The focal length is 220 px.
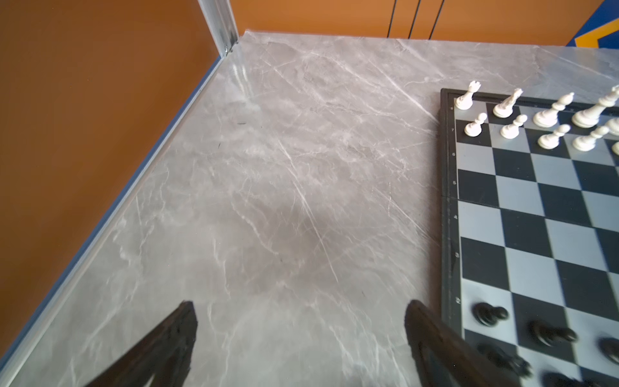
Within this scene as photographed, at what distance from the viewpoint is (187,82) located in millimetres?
427

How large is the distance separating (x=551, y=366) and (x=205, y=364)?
0.866ft

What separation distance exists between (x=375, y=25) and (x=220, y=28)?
12.58 inches

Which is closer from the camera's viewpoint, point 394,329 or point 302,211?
point 394,329

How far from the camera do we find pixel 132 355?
65mm

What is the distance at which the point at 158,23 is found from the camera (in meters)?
0.35

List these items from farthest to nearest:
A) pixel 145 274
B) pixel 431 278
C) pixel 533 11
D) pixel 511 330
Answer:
pixel 533 11 → pixel 145 274 → pixel 431 278 → pixel 511 330

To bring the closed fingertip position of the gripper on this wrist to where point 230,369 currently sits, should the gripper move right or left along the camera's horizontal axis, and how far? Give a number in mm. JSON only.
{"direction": "left", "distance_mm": 61}

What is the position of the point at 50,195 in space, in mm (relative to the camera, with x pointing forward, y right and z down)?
(260, -303, 6)

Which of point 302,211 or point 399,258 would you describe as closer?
point 399,258

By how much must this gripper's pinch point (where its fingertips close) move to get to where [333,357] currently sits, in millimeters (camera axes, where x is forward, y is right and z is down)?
(90, 28, 82)

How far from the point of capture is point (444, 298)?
17.7cm

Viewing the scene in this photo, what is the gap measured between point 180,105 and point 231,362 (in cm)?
41.0

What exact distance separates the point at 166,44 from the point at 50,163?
0.792ft

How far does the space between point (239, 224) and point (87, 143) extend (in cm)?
23.5

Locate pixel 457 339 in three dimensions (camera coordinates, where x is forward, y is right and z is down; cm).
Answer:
(6.9, 5.0, 4.5)

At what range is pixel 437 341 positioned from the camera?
2.95 inches

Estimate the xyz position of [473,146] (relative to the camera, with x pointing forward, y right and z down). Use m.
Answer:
(0.243, 0.193, -0.045)

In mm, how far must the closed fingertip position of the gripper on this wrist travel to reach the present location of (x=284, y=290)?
127

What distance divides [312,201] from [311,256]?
0.06 meters

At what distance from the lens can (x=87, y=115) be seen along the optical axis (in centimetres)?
28.2

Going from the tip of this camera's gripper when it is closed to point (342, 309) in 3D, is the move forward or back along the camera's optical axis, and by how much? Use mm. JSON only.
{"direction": "forward", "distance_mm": 106}

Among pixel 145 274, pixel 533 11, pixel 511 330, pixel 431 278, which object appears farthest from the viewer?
pixel 533 11

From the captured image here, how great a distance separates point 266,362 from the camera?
18.7 cm

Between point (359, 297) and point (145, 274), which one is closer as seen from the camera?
point (359, 297)

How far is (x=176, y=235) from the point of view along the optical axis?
0.828 feet

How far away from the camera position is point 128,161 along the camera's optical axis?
1.125ft
